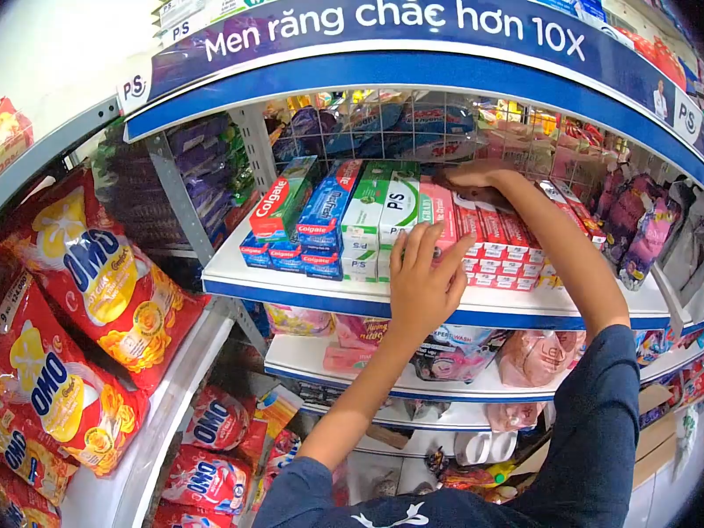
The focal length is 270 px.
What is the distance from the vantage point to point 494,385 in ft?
1.741

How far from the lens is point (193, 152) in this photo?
1.326 feet

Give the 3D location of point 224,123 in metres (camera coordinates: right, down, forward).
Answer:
(-0.256, -0.288, 0.457)

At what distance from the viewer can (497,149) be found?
0.446 m

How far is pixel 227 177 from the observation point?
544mm

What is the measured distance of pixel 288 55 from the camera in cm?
16.8

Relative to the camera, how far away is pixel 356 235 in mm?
342

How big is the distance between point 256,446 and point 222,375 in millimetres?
283

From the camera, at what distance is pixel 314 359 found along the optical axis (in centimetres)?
66.5

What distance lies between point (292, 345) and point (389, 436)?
74.3 centimetres

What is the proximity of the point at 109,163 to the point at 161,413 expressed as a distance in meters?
0.537

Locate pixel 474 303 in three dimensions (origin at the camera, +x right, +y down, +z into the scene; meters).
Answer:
(0.159, 0.050, 0.326)

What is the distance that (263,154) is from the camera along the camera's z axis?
534mm

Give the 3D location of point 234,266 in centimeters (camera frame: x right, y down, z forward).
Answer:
(-19.5, 0.3, 42.3)

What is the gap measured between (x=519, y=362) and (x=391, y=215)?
42.5 centimetres

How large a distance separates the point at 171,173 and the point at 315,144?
0.341 m

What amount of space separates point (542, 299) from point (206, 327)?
1.974 feet

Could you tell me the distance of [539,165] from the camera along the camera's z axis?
0.439 meters
